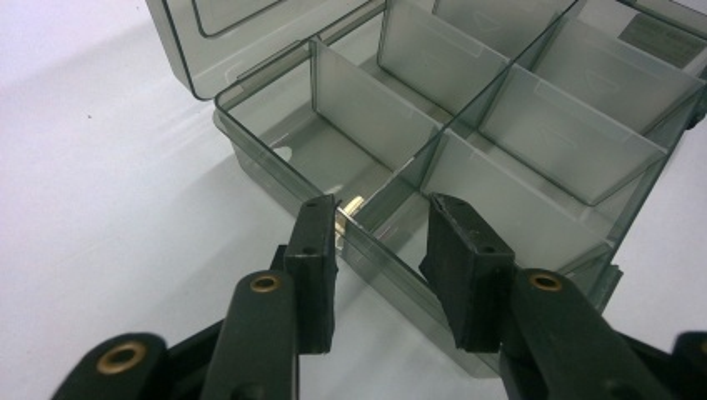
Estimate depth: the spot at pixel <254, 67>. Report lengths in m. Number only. 0.131
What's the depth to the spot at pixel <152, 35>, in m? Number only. 0.199
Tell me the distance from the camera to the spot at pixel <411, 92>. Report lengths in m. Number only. 0.190
